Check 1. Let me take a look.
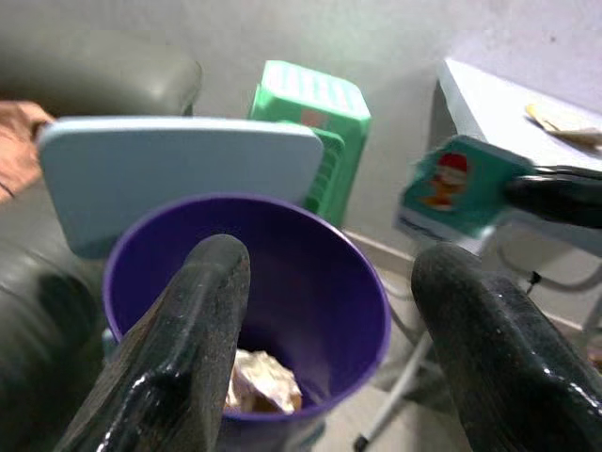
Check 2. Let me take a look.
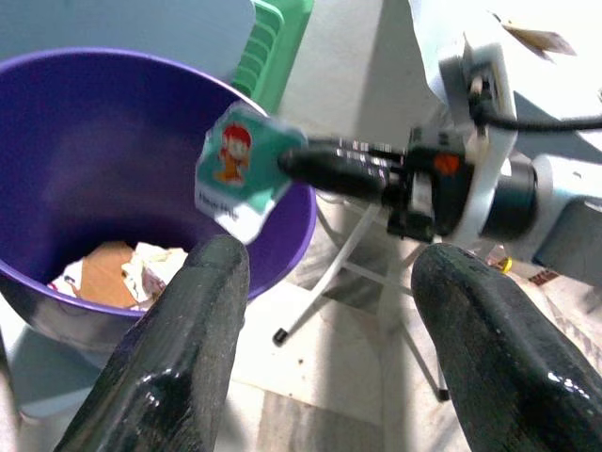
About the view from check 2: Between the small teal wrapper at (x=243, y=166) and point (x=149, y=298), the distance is 0.31 meters.
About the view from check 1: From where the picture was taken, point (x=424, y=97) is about 1.08 meters away.
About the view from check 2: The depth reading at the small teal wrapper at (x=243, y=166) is 0.27 meters.
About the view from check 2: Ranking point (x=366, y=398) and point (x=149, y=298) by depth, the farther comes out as point (x=366, y=398).
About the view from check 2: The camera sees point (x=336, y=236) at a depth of 1.12 meters.
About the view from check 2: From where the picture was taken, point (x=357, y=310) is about 1.03 meters away.
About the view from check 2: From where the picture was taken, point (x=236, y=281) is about 0.08 meters away.
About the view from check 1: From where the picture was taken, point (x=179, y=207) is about 0.44 meters away.
